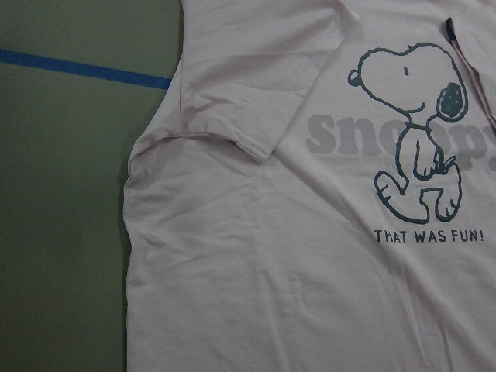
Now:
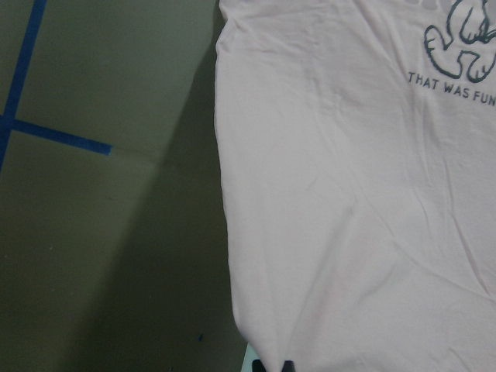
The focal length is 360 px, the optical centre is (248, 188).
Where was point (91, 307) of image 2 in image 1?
out of view
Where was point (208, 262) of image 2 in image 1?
out of view
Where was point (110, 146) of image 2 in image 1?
out of view
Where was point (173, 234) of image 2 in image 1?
out of view
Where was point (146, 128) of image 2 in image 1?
out of view
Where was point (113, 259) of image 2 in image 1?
out of view
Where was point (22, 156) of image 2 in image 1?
out of view
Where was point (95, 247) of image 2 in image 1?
out of view
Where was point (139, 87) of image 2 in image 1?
out of view
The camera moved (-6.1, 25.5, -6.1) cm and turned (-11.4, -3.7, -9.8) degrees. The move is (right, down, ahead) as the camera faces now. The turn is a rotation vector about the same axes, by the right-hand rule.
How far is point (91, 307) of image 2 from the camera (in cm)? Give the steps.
Match in image 1: out of view, so can't triangulate
Estimated depth ≈ 34.0 cm
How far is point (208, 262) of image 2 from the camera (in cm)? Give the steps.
Match in image 1: out of view, so can't triangulate
Estimated depth ≈ 35.2 cm
